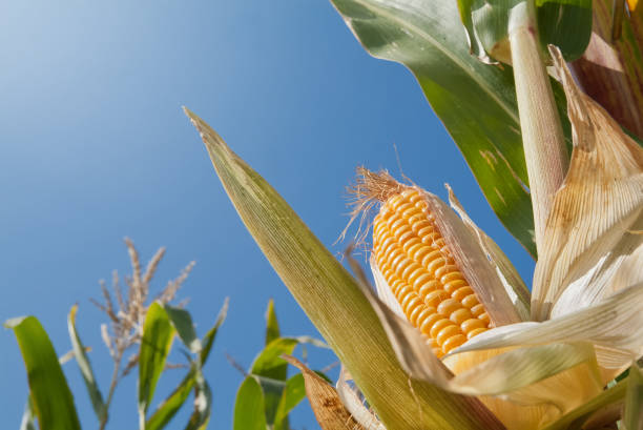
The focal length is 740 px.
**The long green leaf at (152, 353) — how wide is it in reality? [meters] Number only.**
0.07

